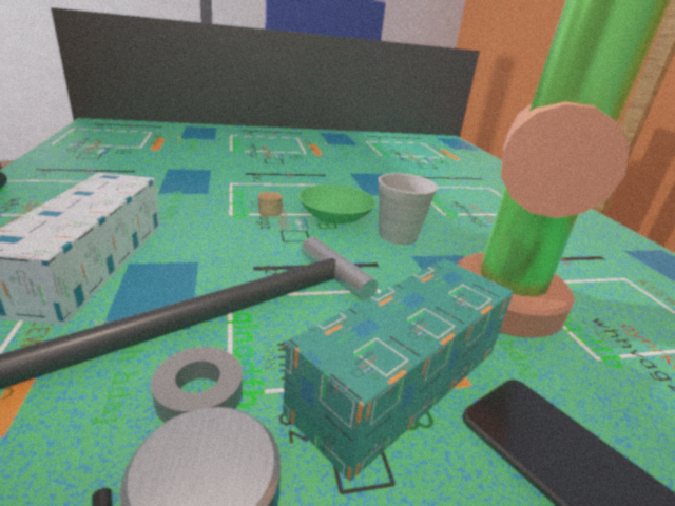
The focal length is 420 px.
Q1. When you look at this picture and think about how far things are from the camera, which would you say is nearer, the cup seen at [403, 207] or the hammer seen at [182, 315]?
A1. hammer

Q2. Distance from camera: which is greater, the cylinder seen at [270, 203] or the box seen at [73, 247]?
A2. cylinder

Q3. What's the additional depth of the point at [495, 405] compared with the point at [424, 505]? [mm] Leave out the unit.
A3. 66

